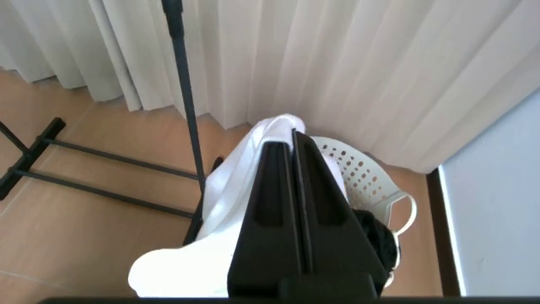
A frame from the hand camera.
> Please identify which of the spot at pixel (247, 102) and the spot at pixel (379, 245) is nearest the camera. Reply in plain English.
Closer: the spot at pixel (379, 245)
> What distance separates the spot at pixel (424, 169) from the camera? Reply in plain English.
It's 125cm away.
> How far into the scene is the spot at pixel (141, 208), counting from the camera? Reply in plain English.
Close to 107cm.
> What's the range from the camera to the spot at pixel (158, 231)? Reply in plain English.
102cm or so.
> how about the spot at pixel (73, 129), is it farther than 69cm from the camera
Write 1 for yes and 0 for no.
1
